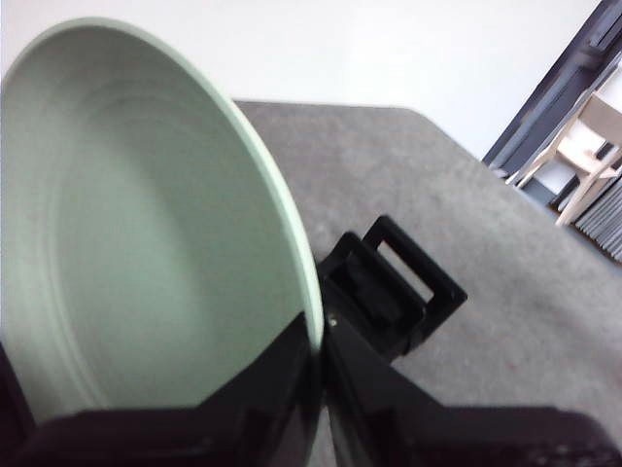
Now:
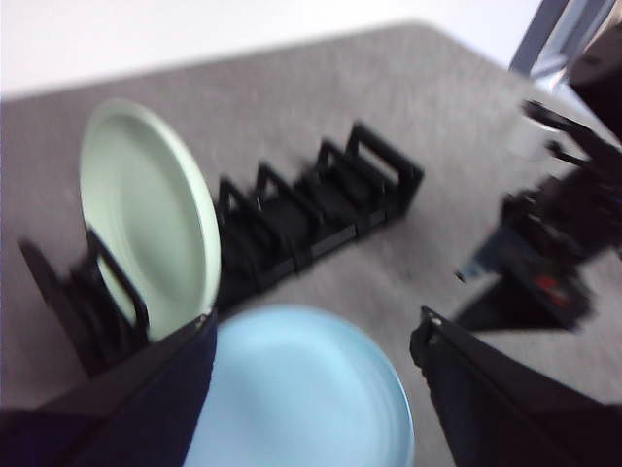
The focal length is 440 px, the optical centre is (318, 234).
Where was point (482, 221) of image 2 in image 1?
[504, 356]
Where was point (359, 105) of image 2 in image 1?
[364, 189]
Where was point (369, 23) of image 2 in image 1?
[369, 101]
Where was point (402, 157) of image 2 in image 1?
[440, 271]
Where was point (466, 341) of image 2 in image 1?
on the gripper
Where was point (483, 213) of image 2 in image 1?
[504, 346]
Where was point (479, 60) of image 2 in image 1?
[473, 163]
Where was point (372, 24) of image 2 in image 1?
[371, 103]
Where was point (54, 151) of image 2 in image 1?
out of view
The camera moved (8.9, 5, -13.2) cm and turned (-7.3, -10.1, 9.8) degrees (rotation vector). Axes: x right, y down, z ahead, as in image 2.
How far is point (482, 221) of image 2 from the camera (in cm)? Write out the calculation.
In image 1: (504, 356)
Lens distortion: small
With the camera's turn undone = (504, 356) rotated by (7.3, 10.1, -9.8) degrees = (613, 264)
Shift in x = 613 - 482 = 131 px
Pixels from centre = 613 - 318 = 295 px
Depth = (focal length · move right - pixels from centre · move ahead) / shift = (440 · 8.9 - 295 · (-13.2)) / 131 = (3916 - (-3894)) / 131 = 7810 / 131 = 59.6 cm
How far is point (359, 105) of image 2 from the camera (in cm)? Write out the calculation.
In image 1: (364, 189)
Lens distortion: small
With the camera's turn undone = (364, 189) rotated by (7.3, 10.1, -9.8) degrees = (433, 114)
Shift in x = 433 - 359 = 74 px
Pixels from centre = 433 - 318 = 115 px
Depth = (focal length · move right - pixels from centre · move ahead) / shift = (440 · 8.9 - 115 · (-13.2)) / 74 = (3916 - (-1518)) / 74 = 5434 / 74 = 73.4 cm
